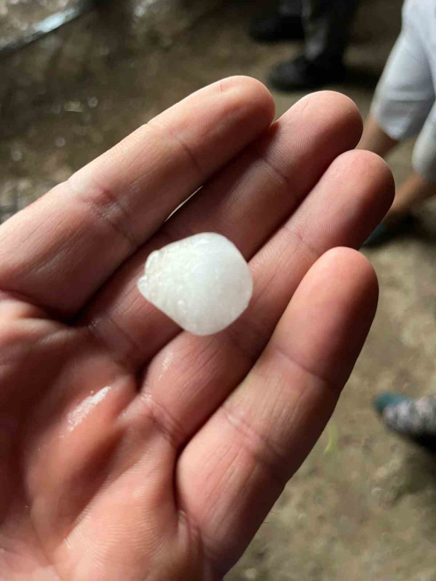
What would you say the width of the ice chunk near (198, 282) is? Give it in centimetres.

2.6

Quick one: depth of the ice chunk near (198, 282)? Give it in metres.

0.195

